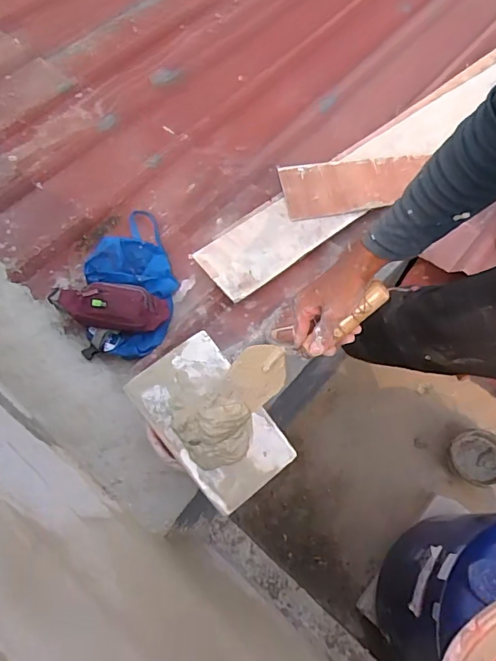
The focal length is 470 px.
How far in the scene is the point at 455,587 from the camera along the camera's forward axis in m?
1.16

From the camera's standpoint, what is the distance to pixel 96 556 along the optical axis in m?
0.59

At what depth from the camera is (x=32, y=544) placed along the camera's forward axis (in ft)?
1.54

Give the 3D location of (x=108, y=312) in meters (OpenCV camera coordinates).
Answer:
(-0.351, -0.046, 1.179)

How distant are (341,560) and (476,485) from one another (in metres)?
0.63

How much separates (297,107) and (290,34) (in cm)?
31.3

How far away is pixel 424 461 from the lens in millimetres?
2027

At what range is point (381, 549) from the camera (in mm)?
1950

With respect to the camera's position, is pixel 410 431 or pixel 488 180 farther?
pixel 410 431

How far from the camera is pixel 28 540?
1.548 ft

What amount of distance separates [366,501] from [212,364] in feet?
4.41

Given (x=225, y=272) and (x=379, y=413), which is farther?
(x=379, y=413)

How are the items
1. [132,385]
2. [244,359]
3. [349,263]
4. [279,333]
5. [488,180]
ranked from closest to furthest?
[488,180] < [349,263] < [244,359] < [132,385] < [279,333]

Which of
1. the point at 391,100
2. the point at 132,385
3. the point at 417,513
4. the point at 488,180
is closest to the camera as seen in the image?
the point at 488,180

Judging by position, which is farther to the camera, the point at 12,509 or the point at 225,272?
the point at 225,272

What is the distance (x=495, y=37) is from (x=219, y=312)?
1.58 m

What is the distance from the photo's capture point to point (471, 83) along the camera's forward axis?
166.8 cm

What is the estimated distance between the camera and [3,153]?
1551 mm

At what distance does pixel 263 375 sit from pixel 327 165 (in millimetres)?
1022

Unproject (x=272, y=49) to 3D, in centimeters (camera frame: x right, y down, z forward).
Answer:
(9.2, -106.8, 178.3)

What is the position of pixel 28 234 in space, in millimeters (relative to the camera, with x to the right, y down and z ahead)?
(-683, -298, 1459)

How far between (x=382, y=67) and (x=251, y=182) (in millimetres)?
738

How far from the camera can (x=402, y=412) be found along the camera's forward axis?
7.041ft
